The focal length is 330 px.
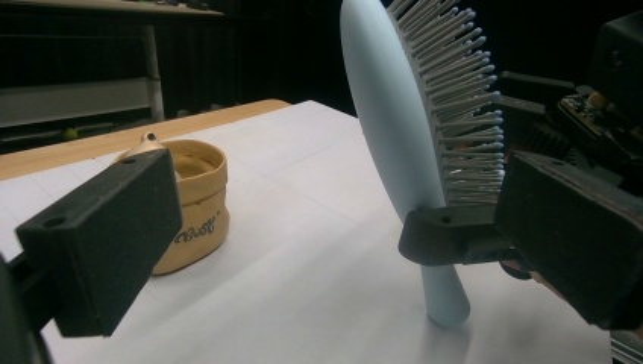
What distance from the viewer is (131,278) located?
0.07 meters

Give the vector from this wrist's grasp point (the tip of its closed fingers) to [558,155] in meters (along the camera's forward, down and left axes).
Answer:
(0.041, -0.008, -0.103)

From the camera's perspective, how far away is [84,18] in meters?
0.90

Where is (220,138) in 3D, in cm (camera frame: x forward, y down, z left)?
(46.0, -6.2, 14.2)

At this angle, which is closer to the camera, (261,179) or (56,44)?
(261,179)

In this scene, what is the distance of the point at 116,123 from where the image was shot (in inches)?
74.56

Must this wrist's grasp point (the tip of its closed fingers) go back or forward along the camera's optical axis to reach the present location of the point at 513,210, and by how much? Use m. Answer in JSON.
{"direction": "back", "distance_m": 0.032}

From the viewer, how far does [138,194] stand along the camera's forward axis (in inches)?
2.76

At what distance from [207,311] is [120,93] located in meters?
1.70

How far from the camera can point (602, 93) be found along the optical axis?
143 mm

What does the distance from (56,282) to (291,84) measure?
5.312 ft

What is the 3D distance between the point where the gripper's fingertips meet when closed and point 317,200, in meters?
0.26

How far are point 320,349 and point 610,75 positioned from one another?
0.21 meters

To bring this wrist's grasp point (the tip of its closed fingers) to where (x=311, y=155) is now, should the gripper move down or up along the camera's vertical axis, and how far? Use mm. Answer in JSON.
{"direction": "up", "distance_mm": 33}

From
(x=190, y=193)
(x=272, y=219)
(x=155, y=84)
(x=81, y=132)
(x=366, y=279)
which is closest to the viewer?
(x=190, y=193)

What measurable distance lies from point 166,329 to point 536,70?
3.709ft

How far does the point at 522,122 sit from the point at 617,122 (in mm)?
36

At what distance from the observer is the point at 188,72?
2085 mm

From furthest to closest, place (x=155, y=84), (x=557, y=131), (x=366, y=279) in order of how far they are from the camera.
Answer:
(x=155, y=84) → (x=366, y=279) → (x=557, y=131)

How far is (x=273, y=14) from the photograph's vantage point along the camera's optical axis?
139.7 centimetres

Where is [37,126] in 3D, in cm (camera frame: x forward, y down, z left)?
(165.0, -28.5, 144.1)

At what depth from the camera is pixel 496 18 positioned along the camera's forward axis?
0.98 m

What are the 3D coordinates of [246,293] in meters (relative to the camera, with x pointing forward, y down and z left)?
(0.241, 0.081, 0.056)

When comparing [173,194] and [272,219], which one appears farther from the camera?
[272,219]

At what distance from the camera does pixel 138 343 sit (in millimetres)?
197

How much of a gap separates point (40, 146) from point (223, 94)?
3.660 feet

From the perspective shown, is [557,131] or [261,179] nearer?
[557,131]
